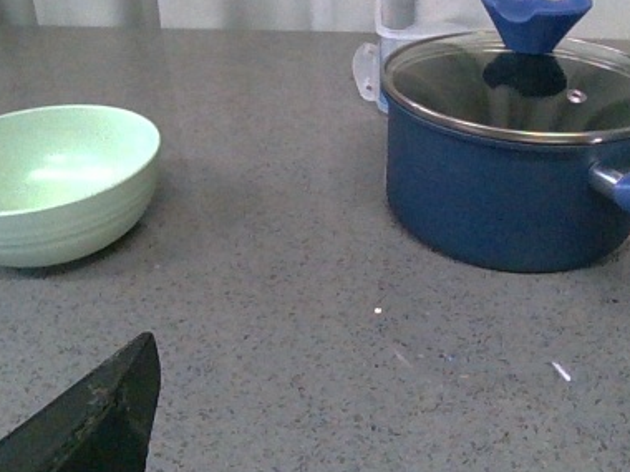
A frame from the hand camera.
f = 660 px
right of the claw: the green bowl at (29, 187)?
Answer: no
Distance from the end of the fingers to the dark navy saucepan, please.
Answer: The gap is 25.0 centimeters.
Project the fingertip-to-green bowl vector onto the approach axis: how long is it?
Answer: 29.4 centimeters more.
